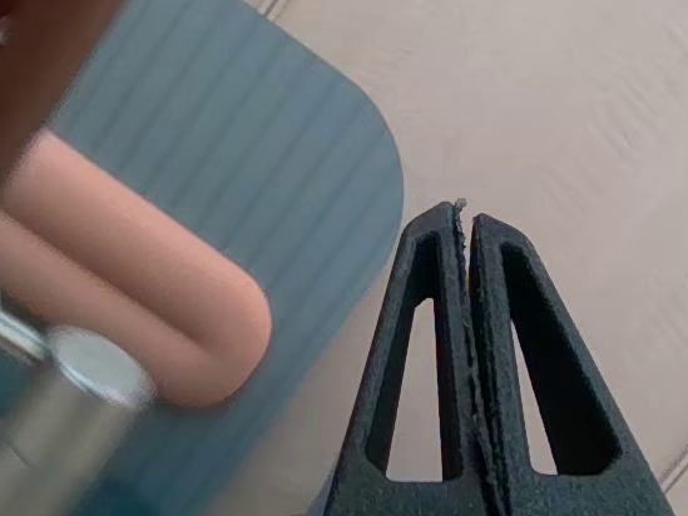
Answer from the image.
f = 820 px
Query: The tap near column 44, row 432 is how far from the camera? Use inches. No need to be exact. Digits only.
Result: 8
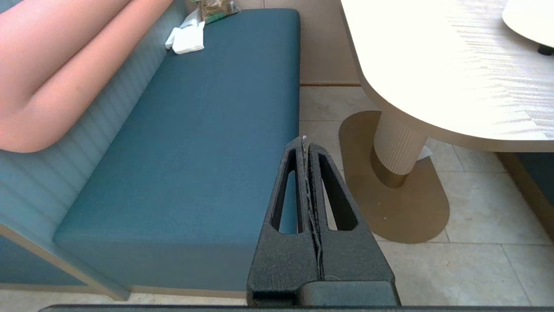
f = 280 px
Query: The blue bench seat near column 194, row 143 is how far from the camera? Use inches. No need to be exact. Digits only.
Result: 28
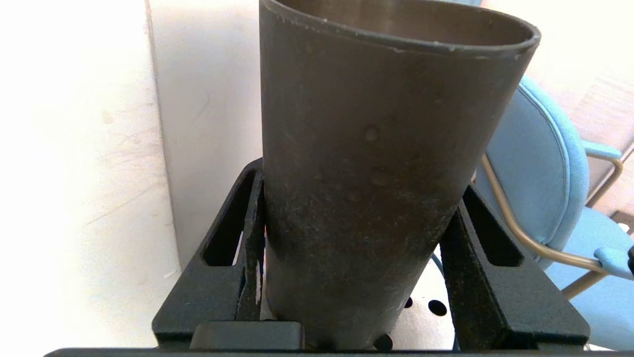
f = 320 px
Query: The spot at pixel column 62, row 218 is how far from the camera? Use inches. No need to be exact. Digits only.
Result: 4
